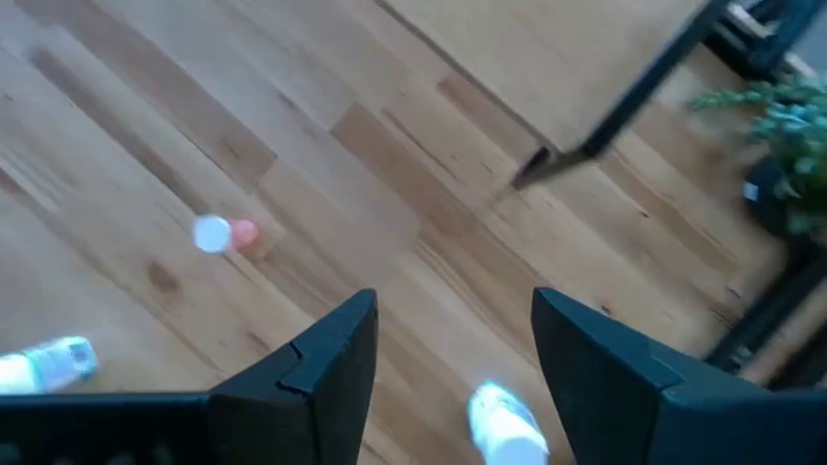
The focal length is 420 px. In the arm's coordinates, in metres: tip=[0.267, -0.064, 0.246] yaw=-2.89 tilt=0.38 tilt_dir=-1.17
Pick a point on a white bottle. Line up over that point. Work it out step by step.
White bottle: pixel (39, 370)
Going straight down, the gripper lands at: (450, 259)
Offset right in the image ≈ -0.316 m
Offset up in the image ≈ -0.084 m
Image right, in the arm's axes = (cos(yaw), sin(yaw)) = (cos(-2.89), sin(-2.89)) = (-0.969, -0.249)
Image up, in the arm's axes = (-sin(yaw), cos(yaw)) = (0.249, -0.969)
Move = offset right × image right + offset up × image up = -0.316 × (-0.969, -0.249) + (-0.084) × (0.249, -0.969) = (0.285, 0.160) m
Target = tip + move = (0.267, -0.064) + (0.285, 0.160) = (0.552, 0.096) m
Length of the move = √(0.285² + 0.160²) = 0.327 m
Lined up before moving (within 0.02 m)? 0.327 ≥ 0.02, so no
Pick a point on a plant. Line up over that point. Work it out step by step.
Plant: pixel (791, 124)
Going straight down, the gripper lands at: (450, 259)
Offset right in the image ≈ 0.250 m
Offset up in the image ≈ 0.103 m
Image right, in the arm's axes = (cos(yaw), sin(yaw)) = (cos(-2.89), sin(-2.89)) = (-0.969, -0.249)
Image up, in the arm's axes = (-sin(yaw), cos(yaw)) = (0.249, -0.969)
Move = offset right × image right + offset up × image up = 0.250 × (-0.969, -0.249) + 0.103 × (0.249, -0.969) = (-0.217, -0.162) m
Target = tip + move = (0.267, -0.064) + (-0.217, -0.162) = (0.050, -0.226) m
Length of the move = √((-0.217)² + (-0.162)²) = 0.271 m
Lined up before moving (within 0.02 m)? 0.271 ≥ 0.02, so no
